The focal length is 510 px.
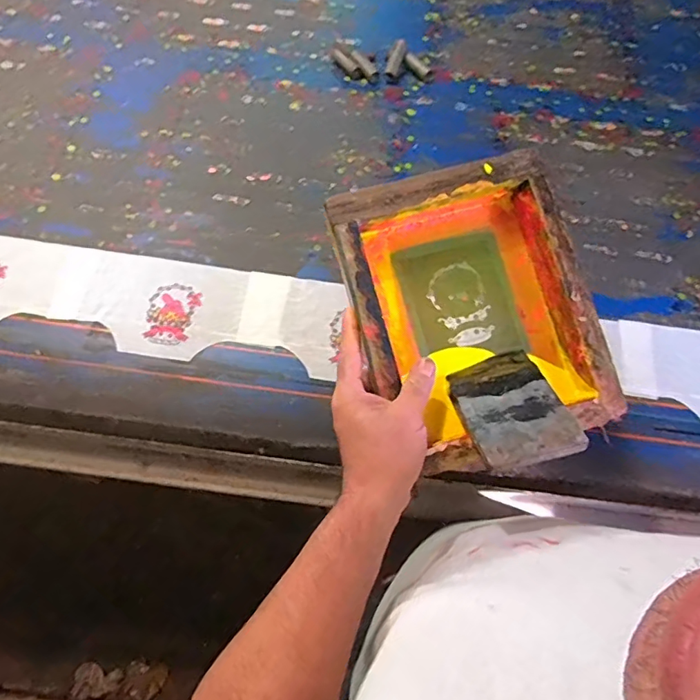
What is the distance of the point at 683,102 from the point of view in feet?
2.981

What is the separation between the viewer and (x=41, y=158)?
764mm

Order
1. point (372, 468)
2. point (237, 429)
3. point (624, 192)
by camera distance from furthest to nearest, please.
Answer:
point (624, 192) > point (237, 429) > point (372, 468)

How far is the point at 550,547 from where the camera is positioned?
400mm

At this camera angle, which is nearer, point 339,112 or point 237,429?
point 237,429

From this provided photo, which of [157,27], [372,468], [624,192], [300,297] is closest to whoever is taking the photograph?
[372,468]

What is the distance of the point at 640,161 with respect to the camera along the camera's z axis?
83.7 centimetres

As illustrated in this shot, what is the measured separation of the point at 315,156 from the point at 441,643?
69.9cm

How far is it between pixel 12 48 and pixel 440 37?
743mm

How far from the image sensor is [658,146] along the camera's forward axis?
851mm

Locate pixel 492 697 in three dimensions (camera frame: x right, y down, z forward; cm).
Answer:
(6.6, 16.0, 23.5)

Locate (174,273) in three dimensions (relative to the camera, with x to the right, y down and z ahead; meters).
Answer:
(-0.236, -0.103, 0.686)

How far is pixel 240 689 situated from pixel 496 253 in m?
0.443

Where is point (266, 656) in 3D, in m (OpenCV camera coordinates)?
(-0.060, 0.221, 0.369)

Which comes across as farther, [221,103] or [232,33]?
[232,33]

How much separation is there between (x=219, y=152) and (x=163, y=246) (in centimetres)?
18.5

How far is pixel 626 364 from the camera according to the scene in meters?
0.676

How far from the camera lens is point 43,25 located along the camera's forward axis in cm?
89.3

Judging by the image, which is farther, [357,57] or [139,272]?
[357,57]

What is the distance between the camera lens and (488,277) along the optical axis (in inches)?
20.71

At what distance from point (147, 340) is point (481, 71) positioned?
73.3cm

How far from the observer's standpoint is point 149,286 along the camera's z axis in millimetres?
678

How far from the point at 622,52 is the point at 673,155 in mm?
260
